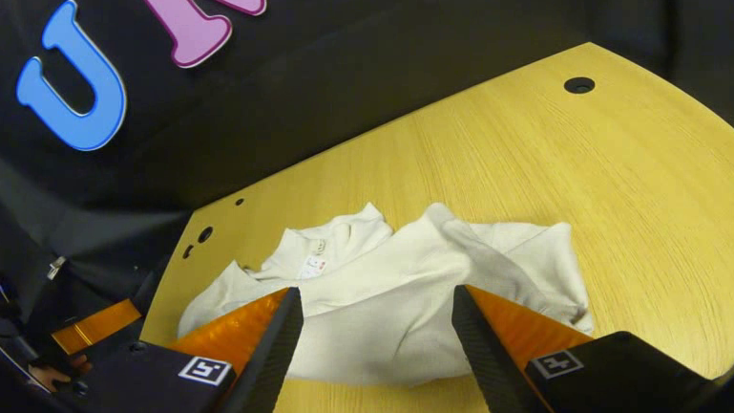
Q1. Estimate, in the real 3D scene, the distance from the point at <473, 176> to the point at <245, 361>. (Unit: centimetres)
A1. roughly 38.1 centimeters

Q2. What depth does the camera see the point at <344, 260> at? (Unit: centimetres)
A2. roughly 40.2 centimeters

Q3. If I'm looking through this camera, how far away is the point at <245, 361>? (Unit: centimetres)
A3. roughly 8.3 centimeters

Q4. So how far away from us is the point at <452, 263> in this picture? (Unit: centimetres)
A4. roughly 32.0 centimeters

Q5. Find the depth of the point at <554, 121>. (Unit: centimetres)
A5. roughly 37.8 centimeters

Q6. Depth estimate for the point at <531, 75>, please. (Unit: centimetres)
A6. roughly 47.2 centimeters

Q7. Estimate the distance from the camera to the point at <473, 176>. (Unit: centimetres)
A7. roughly 39.9 centimeters

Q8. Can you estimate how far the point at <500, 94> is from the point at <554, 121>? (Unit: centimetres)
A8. roughly 14.3 centimeters

